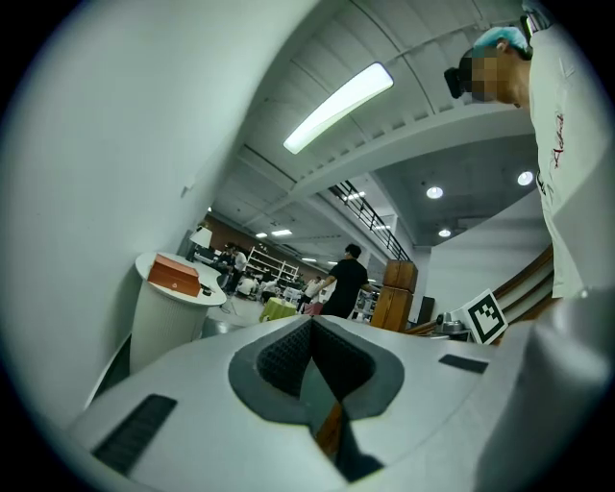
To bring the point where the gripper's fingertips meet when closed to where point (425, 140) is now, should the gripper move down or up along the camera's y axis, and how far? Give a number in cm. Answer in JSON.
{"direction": "up", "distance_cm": 93.6}

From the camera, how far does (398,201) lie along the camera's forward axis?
5026 millimetres

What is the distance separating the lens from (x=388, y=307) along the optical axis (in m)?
0.655

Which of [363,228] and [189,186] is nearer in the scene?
[189,186]

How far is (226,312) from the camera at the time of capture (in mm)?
2735

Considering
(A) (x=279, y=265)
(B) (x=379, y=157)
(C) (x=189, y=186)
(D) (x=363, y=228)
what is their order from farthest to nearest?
(A) (x=279, y=265), (D) (x=363, y=228), (B) (x=379, y=157), (C) (x=189, y=186)

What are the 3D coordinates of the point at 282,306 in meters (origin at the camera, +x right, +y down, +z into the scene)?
(-0.519, 1.194, 2.690)

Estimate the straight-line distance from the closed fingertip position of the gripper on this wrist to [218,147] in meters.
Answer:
1.542

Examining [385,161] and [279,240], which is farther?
[279,240]

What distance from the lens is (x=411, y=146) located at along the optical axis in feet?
3.236

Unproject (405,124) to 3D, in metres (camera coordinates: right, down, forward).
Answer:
(0.899, -1.140, 0.982)

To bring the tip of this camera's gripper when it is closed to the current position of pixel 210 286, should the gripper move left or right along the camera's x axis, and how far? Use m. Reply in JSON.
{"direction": "left", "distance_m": 0.608}

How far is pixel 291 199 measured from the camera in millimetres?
2777

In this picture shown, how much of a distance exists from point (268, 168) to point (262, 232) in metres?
3.064

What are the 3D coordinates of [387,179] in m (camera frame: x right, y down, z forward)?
(2.706, -2.289, 4.432)

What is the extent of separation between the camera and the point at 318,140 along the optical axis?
1565 mm

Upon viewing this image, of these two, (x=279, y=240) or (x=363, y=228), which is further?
(x=279, y=240)

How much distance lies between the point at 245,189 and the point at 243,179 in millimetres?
465

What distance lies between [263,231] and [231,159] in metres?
3.340

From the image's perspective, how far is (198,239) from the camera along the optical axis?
1.194 meters

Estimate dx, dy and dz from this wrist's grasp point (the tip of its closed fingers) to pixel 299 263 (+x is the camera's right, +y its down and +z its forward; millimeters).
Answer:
(-395, 654, 5327)

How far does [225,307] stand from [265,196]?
2.898m

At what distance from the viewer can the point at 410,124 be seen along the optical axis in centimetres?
93.1

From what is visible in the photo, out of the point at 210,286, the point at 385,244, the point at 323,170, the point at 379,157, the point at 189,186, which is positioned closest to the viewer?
the point at 210,286

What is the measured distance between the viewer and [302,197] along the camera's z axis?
2536mm

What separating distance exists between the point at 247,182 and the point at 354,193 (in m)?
2.932

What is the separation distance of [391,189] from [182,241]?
5.962 meters
